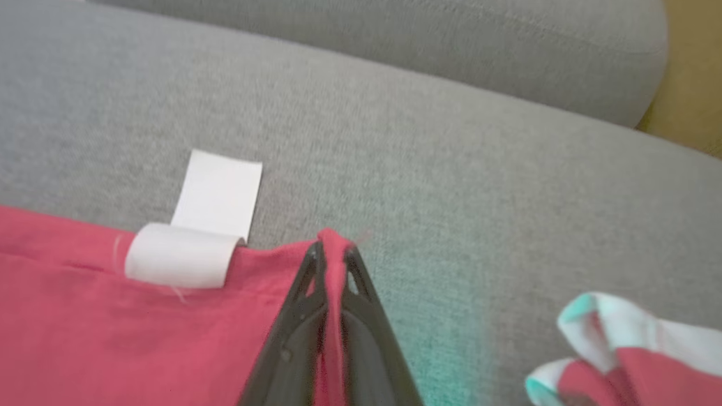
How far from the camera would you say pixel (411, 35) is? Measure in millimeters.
289 millimeters
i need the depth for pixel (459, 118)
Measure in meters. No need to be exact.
0.18 meters
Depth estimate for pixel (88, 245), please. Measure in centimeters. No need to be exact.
9 centimeters
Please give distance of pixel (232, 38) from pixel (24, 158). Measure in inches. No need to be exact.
4 inches
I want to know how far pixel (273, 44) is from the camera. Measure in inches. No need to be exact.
7 inches
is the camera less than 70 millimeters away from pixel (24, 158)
no
